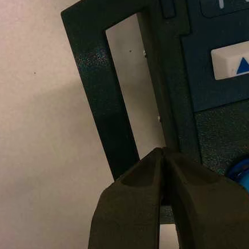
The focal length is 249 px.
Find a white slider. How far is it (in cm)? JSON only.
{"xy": [236, 60], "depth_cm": 10.6}
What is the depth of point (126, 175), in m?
0.098
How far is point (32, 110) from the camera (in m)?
0.205
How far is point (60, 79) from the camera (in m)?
0.200
